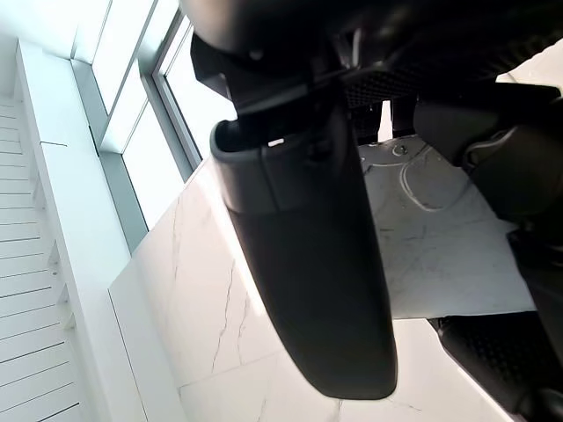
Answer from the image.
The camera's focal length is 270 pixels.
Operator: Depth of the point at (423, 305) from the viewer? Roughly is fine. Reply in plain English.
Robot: It's roughly 3 in from the lens.
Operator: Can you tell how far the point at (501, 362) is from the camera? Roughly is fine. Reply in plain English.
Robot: Somewhere near 3 in.
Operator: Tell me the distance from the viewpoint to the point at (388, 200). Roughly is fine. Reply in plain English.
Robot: 3 in, roughly.
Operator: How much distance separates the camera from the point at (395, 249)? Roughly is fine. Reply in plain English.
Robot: Its depth is about 3 in.
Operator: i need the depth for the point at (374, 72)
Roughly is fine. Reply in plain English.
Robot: 2 in.
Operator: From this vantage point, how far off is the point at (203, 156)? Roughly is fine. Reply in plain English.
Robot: It's 53 in away.
